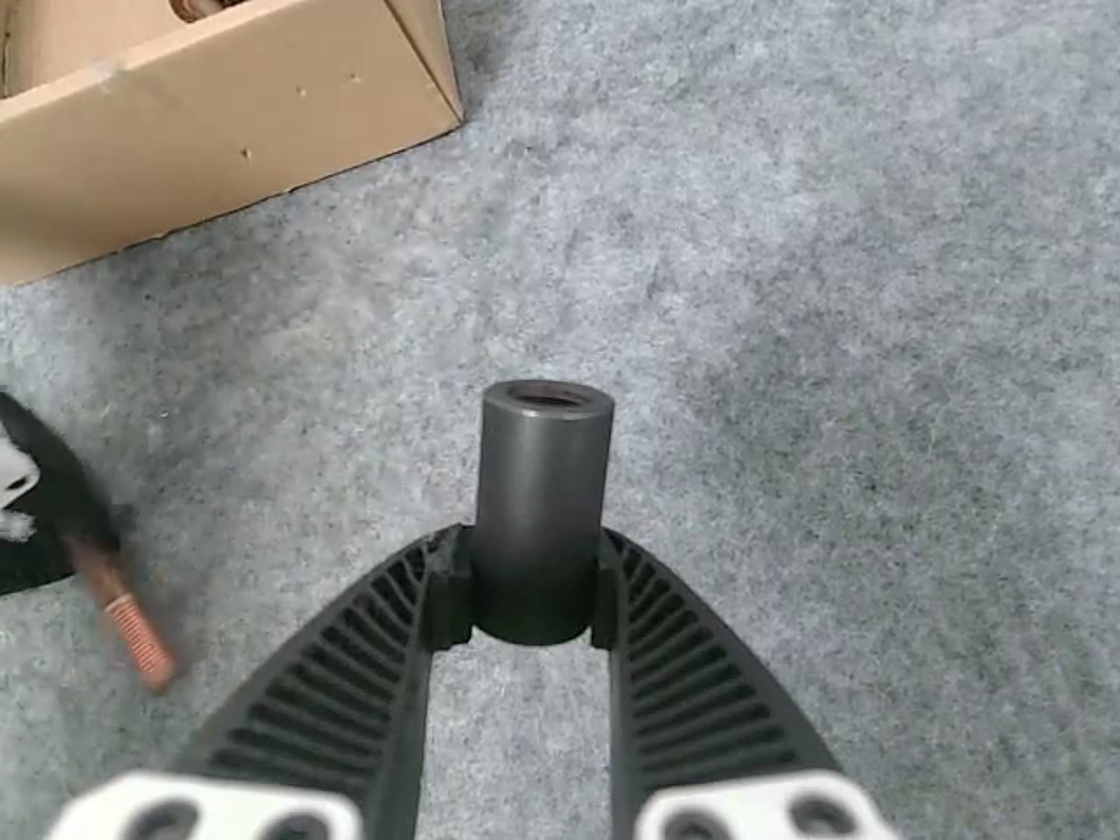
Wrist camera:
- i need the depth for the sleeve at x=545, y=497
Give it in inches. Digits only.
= 4.6
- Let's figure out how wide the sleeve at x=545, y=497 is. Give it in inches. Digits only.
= 0.8
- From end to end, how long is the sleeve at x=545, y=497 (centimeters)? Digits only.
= 4.2
